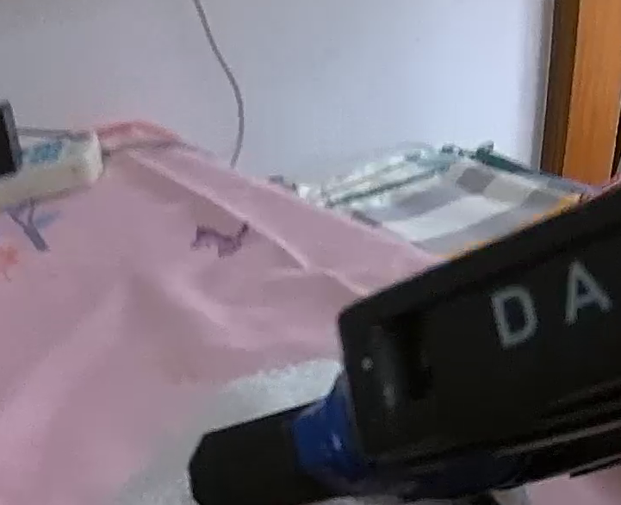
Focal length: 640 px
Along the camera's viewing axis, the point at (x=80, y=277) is 43.4 centimeters out.
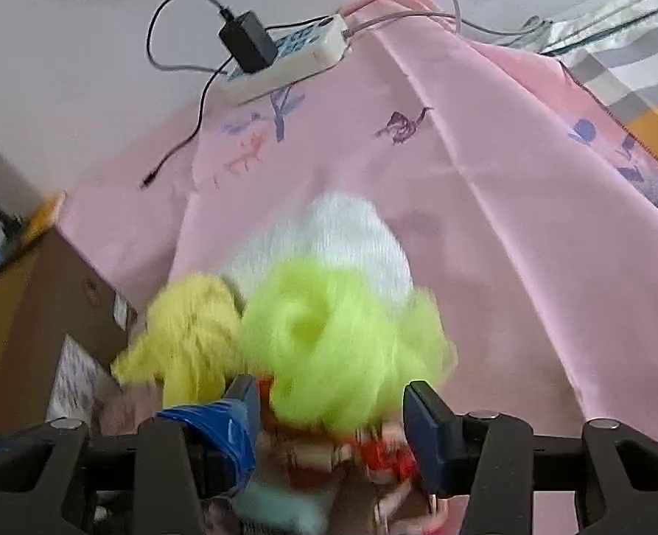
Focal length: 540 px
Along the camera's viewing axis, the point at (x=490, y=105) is 39.9 centimeters out.
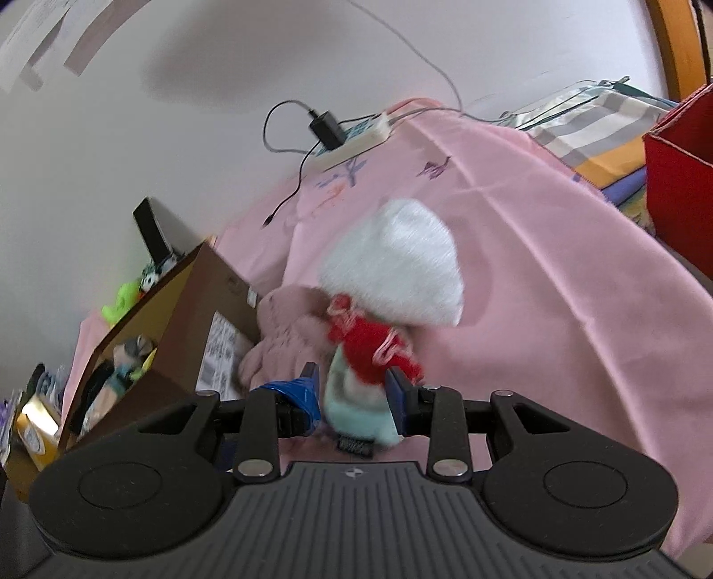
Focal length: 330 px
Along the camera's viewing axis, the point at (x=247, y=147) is 65.4 centimeters out.
